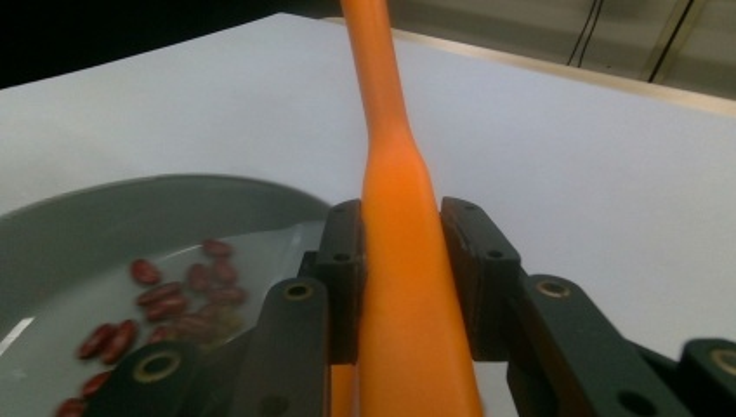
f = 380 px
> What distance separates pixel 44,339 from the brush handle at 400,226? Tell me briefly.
A string stretched from pixel 44,339 to the brush handle at 400,226 would measure 0.148m.
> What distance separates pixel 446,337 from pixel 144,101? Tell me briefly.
A string stretched from pixel 446,337 to pixel 144,101 would measure 0.319m.
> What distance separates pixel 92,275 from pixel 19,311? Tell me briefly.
A string stretched from pixel 92,275 to pixel 19,311 would measure 0.026m.
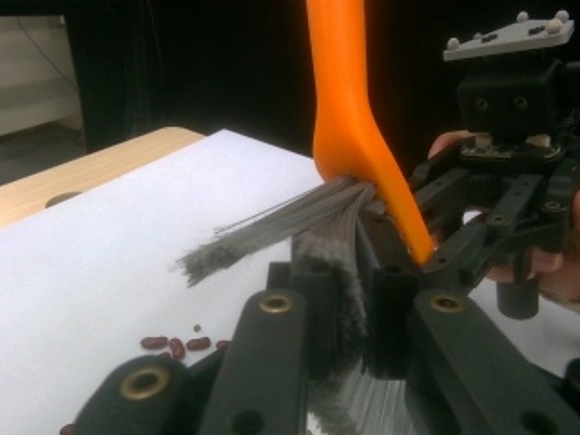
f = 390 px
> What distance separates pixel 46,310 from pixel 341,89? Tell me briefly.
A string stretched from pixel 46,310 to pixel 341,89 would measure 0.278m.
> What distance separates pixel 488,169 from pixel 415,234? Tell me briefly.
A string stretched from pixel 488,169 to pixel 415,234 would measure 0.087m.
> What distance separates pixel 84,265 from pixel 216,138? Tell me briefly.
A string stretched from pixel 84,265 to pixel 216,138 would measure 0.296m.
